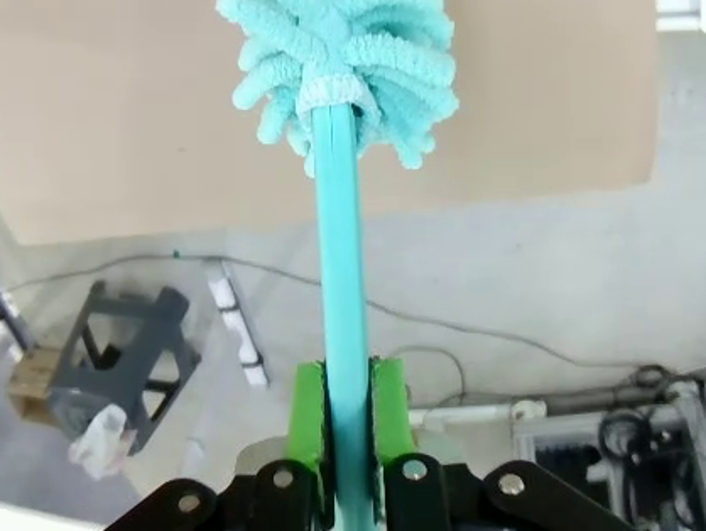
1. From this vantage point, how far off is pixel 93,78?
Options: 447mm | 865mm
447mm
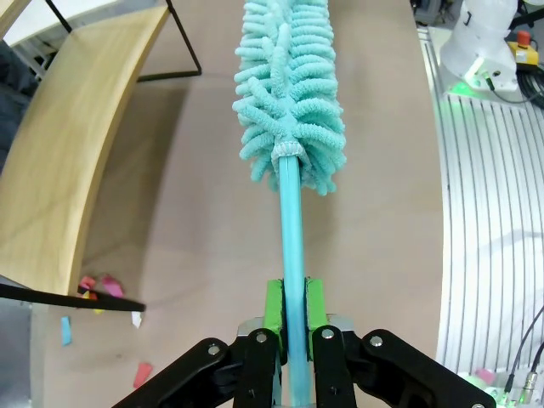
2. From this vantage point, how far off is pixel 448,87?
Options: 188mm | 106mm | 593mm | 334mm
593mm
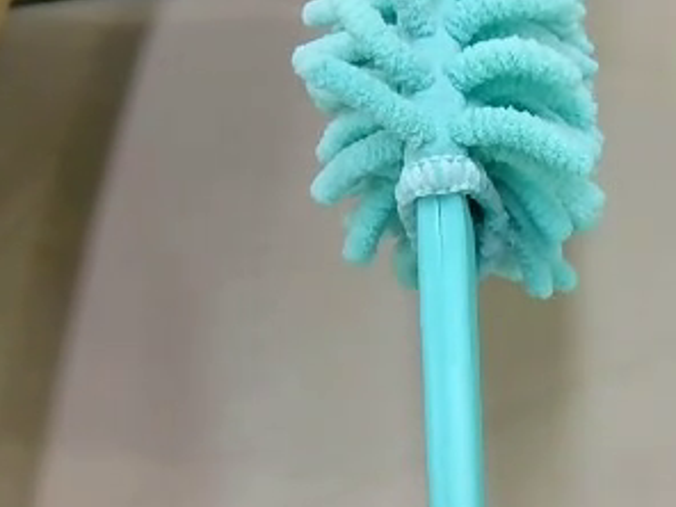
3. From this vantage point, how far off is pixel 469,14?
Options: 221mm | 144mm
144mm
